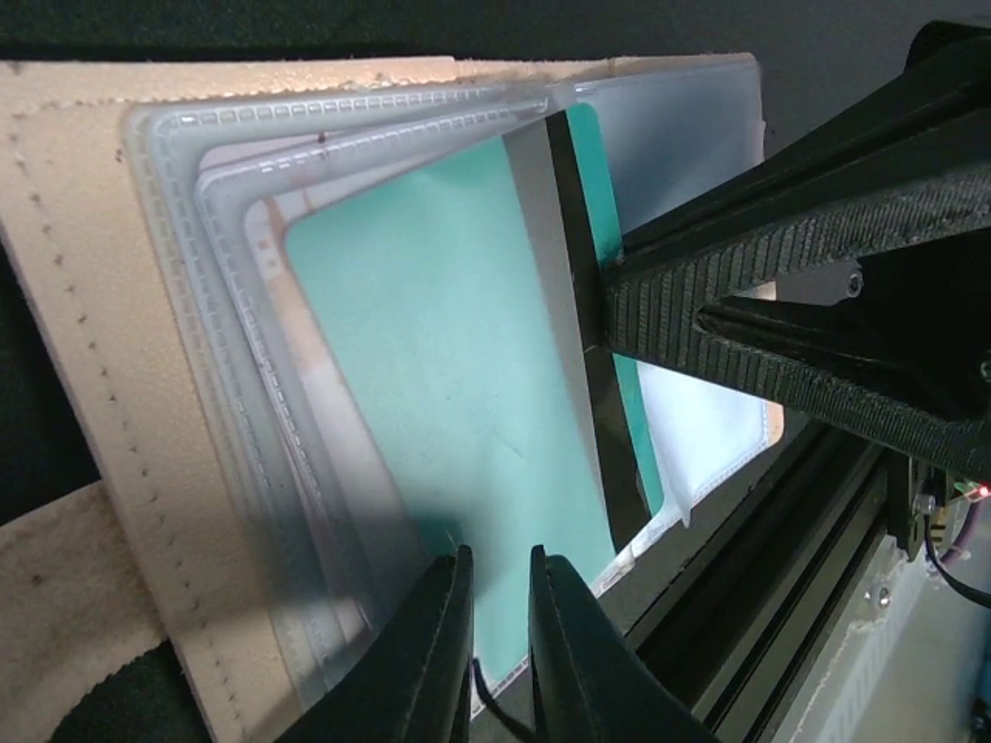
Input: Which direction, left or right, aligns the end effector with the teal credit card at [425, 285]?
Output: Left
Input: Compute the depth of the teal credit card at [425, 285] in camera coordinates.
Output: 9 centimeters
